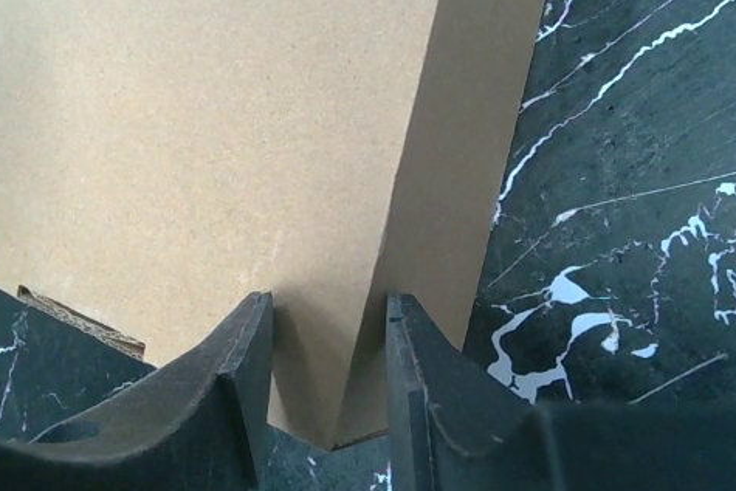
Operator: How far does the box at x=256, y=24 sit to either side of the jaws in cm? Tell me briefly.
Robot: 1.7 cm left, roughly.
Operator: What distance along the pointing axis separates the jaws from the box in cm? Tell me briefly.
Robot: 5.6 cm forward.
